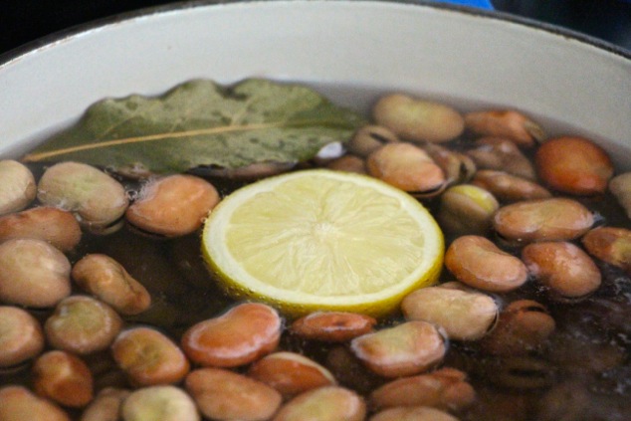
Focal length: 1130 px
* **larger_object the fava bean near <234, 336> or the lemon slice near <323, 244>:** lemon slice
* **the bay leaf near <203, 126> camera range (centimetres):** 29
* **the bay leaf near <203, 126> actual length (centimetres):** 9
